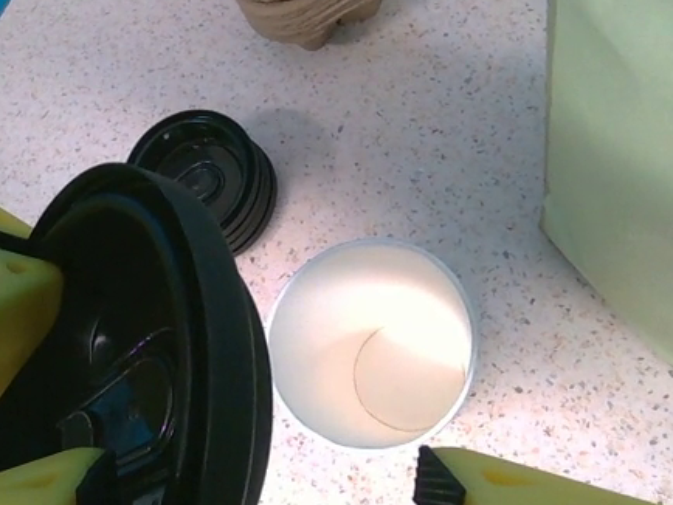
[request] I'm trying to aim at the pale green paper bag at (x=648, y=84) — tell me the sideways and up/down shift. Roughly is fine.
[reply] Centering the claw on the pale green paper bag means moving it 10 centimeters to the right and 4 centimeters up.
[request] Suppose you drive the end effector forward by 60 centimeters. Would you still come up short of the black lid at (x=200, y=149)? Write 1 for yes and 0 for no.
[reply] 0
[request] Is the black lid at (x=200, y=149) left or right of the robot hand?
[reply] Relative to the gripper, the black lid at (x=200, y=149) is on the left.
[request] How much does the wrist need to advance for the fingertips to be even with the pale green paper bag? Roughly is fine.
[reply] Along the gripper's pointing direction, the pale green paper bag lies ahead of the fingertips by 9 centimeters.
